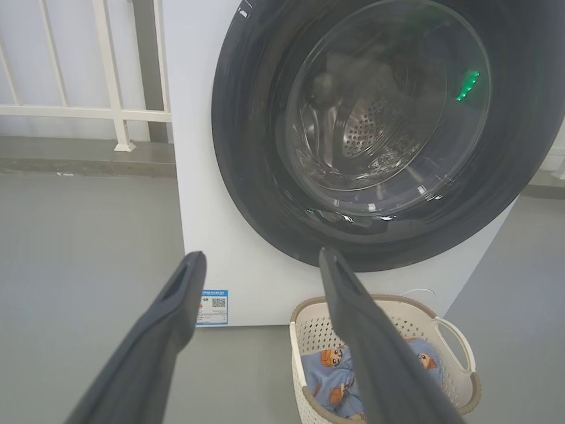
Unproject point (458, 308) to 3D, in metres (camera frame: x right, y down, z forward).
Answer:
(0.452, 0.249, 0.754)

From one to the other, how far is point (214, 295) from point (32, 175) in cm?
103.6

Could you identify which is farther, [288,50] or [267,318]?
[267,318]

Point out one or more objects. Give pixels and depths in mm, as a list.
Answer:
- door [394,129]: 468 mm

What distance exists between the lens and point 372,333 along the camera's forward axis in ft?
0.24

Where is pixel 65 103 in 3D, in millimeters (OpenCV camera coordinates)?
(-781, -390, 980)

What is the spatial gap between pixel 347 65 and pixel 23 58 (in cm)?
111.4

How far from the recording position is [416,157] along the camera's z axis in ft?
1.61

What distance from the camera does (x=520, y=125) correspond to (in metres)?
0.41

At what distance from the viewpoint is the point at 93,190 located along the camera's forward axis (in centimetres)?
102.8

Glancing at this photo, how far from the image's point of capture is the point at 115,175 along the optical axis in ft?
3.60

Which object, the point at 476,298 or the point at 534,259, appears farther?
the point at 534,259

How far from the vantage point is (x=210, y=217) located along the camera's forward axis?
0.45 metres

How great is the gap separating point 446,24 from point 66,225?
1.02 metres

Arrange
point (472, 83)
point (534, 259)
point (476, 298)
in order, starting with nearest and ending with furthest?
point (472, 83) → point (476, 298) → point (534, 259)

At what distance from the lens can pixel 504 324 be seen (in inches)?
28.71

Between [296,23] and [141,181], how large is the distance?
0.97m

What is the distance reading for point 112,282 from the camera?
681 millimetres
